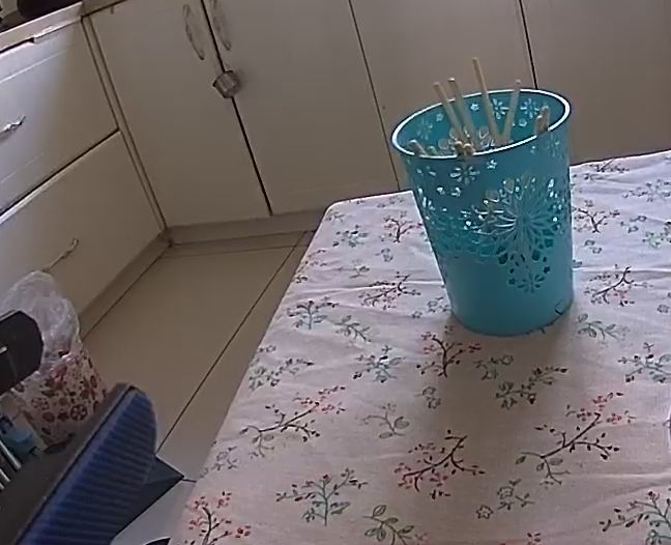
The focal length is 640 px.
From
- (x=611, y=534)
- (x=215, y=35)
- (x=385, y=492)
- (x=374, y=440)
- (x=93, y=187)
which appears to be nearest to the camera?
(x=611, y=534)

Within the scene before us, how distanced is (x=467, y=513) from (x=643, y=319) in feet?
0.678

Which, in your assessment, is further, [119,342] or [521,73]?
[119,342]

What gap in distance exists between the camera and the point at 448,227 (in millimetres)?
433

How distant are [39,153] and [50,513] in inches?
60.27

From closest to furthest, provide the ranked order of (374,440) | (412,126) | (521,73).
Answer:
(374,440)
(412,126)
(521,73)

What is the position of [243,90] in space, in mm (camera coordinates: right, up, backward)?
(-231, 440, -1510)

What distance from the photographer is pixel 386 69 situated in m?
1.368

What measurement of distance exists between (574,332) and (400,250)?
8.63 inches

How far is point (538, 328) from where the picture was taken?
465 millimetres

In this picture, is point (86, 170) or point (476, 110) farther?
point (86, 170)

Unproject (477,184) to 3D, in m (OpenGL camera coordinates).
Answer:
(0.091, 0.056, -0.400)

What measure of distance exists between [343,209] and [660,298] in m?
0.384

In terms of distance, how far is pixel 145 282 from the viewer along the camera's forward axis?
1741 mm

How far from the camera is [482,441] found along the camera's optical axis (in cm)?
38.8

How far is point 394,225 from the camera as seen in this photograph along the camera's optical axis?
674 mm

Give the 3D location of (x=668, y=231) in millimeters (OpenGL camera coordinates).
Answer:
(295, 32, -512)

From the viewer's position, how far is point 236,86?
1.509 m

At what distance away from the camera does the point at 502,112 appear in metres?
0.484

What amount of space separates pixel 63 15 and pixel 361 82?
2.669 feet

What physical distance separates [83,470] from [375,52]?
1370 mm

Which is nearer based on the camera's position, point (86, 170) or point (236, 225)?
point (86, 170)

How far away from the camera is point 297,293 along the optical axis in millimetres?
606
